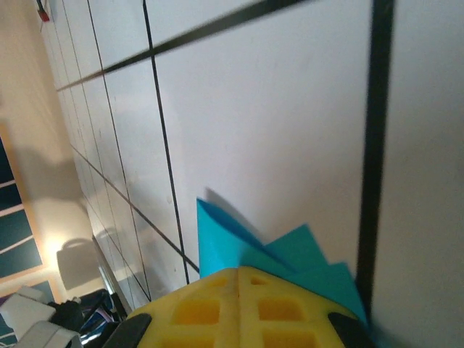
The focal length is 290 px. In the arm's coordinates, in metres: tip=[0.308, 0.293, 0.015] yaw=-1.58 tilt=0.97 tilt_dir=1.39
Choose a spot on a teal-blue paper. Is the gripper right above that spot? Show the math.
Teal-blue paper: at (293, 257)
Where the gripper would land: (253, 275)
Offset right in the picture ≈ 0.018 m
Offset up in the picture ≈ 0.017 m
Picture right, in the arm's axes = (cos(yaw), sin(yaw)) = (cos(-1.58), sin(-1.58)) = (-0.009, -1.000)
Picture up, in the arm's axes = (-sin(yaw), cos(yaw)) = (1.000, -0.009)
Move = offset right × picture right + offset up × picture up = 0.018 × (-0.009, -1.000) + 0.017 × (1.000, -0.009) = (0.017, -0.018) m
New position = tip + move = (0.308, 0.293) + (0.017, -0.018) = (0.325, 0.275) m
Length of the move = √(0.017² + (-0.018)²) = 0.025 m
Lined up (within 0.02 m)? 0.025 ≥ 0.02, so no
